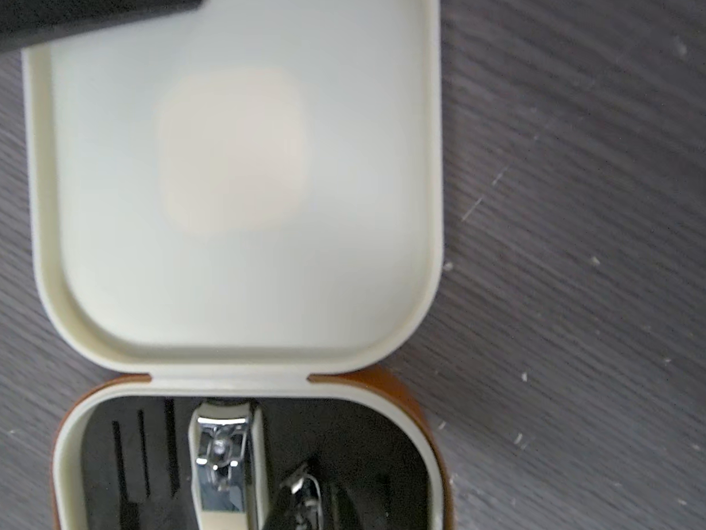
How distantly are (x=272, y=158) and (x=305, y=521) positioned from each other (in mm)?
85

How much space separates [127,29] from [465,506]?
0.152 meters

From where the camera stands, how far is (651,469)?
0.359 ft

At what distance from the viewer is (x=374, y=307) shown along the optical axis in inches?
4.18

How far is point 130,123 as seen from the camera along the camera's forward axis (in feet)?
0.323

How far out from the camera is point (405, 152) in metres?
0.101

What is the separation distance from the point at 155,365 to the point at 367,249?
0.214ft

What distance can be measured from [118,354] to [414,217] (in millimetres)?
92

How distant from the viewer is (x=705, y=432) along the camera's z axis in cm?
10.8

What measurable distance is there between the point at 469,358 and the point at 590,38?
7.9 centimetres

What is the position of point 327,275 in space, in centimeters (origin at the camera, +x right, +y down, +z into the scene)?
(-0.7, 0.3, 10.4)

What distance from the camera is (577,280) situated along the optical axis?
10.5 cm

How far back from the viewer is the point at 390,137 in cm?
10.1

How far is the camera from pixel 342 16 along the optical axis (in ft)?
0.320

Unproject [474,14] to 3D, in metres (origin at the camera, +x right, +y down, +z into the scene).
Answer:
(0.029, -0.057, 0.099)

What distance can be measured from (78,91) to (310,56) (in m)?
0.062

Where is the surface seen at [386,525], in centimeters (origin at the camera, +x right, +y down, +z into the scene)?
(0.9, 6.5, 10.2)

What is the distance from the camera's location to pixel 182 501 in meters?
0.107
